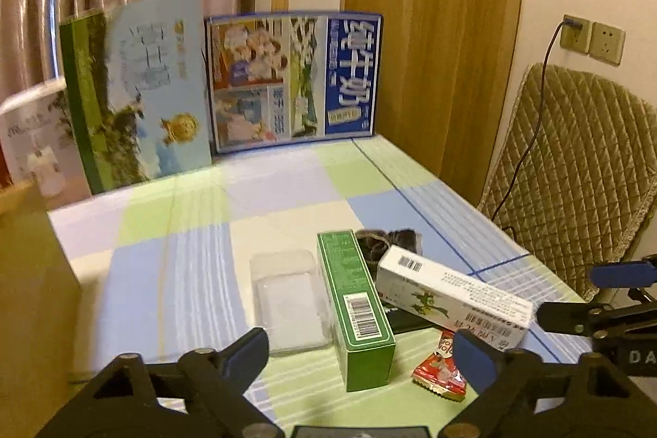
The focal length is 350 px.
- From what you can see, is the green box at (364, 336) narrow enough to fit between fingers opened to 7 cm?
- Yes
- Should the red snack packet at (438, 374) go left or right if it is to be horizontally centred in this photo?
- Left
